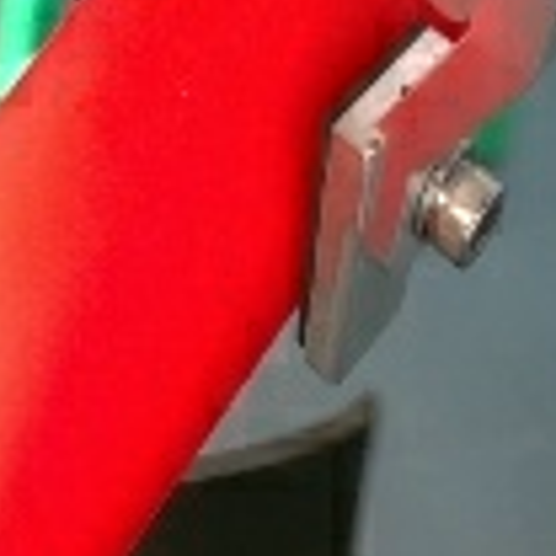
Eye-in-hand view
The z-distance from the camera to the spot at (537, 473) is 32.5 centimetres.
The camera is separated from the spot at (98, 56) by 12.2 centimetres.
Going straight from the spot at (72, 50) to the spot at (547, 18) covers 6.6 centimetres.
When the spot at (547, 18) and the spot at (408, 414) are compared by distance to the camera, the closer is the spot at (547, 18).
